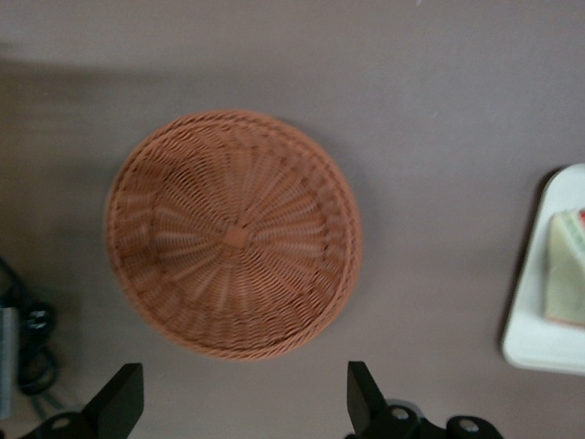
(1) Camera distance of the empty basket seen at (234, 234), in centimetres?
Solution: About 44.1 centimetres
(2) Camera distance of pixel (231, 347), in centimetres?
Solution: About 43.6 centimetres
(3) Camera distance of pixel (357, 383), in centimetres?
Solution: About 12.7 centimetres
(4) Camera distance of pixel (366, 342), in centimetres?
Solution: About 47.8 centimetres
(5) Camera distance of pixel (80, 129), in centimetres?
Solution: About 43.2 centimetres
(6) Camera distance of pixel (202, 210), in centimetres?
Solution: About 43.7 centimetres
